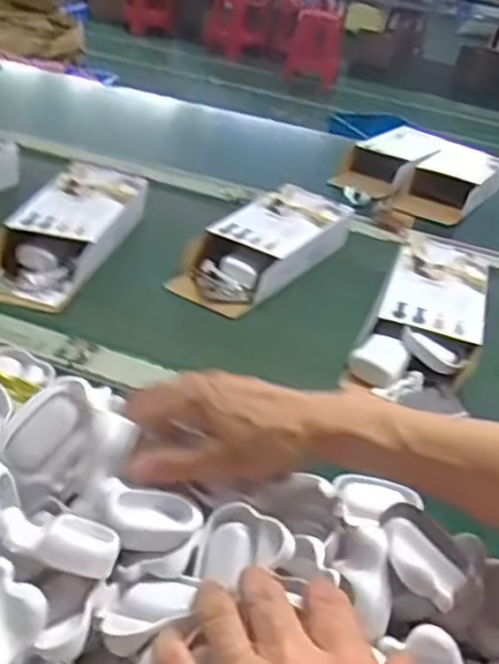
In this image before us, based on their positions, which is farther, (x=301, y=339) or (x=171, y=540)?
(x=301, y=339)

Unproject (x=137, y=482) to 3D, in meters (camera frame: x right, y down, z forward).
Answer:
(-0.069, 0.093, 0.423)

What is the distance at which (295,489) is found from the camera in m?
0.44

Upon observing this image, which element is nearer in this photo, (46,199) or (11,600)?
(11,600)

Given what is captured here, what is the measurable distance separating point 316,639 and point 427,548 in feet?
0.38

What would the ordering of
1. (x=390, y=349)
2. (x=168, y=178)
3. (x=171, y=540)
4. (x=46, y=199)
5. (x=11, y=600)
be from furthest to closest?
(x=168, y=178), (x=46, y=199), (x=390, y=349), (x=171, y=540), (x=11, y=600)

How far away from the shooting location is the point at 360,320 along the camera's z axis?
0.79 m

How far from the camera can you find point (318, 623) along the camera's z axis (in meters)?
0.29

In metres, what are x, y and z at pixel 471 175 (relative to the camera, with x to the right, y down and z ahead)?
(0.374, -0.264, 1.158)

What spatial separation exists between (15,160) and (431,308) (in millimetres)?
568

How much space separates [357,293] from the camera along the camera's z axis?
0.81 metres

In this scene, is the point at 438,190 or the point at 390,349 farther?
the point at 438,190

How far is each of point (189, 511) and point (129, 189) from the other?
0.48 meters

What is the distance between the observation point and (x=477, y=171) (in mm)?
1149

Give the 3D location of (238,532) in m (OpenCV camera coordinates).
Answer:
(-0.007, 0.115, 0.393)

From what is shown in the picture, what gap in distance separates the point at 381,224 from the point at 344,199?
10.3 cm

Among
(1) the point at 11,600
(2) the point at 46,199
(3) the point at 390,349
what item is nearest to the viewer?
(1) the point at 11,600

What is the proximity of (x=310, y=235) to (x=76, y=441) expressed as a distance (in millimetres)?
433

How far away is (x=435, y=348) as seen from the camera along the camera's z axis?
0.63m

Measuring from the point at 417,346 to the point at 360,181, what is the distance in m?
0.44

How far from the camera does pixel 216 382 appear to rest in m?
0.42

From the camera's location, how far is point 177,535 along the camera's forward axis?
395 millimetres

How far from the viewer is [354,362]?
0.63 m
